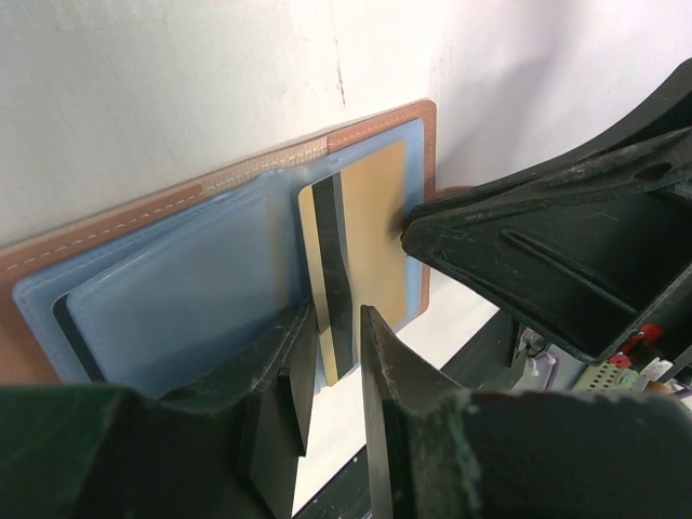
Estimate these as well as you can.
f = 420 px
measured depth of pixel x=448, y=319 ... 25.2 centimeters
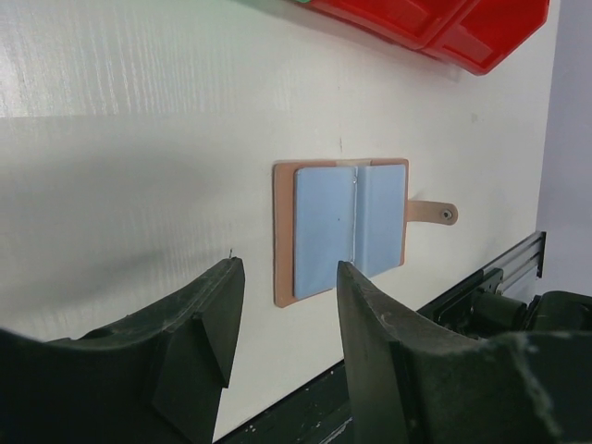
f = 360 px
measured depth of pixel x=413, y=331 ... 7.6 centimeters
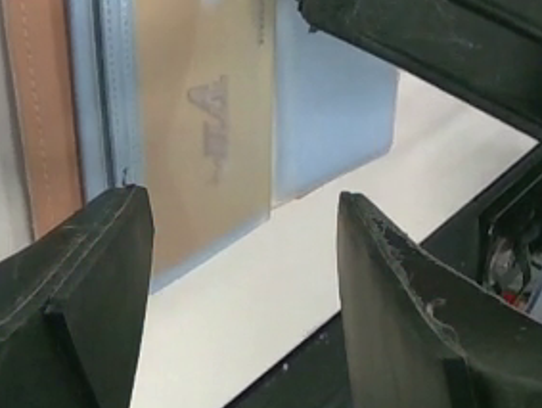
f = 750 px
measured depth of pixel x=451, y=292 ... 9.3 centimeters
